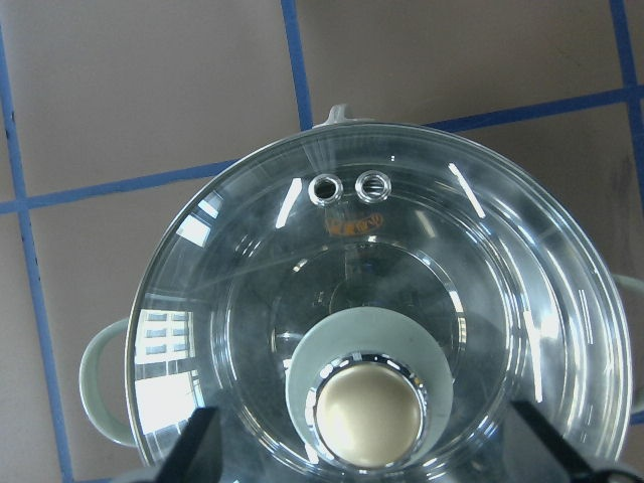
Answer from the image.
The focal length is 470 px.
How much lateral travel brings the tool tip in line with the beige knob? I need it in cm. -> Right: 0.3 cm.
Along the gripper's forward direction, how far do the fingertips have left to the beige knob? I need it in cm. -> 0.5 cm.
